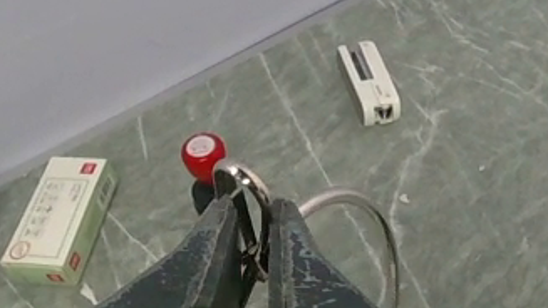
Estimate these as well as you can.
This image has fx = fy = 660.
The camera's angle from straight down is 43°.
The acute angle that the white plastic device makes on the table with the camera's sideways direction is 80°.
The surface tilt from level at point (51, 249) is 4°.
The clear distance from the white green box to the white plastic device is 23.0 centimeters.
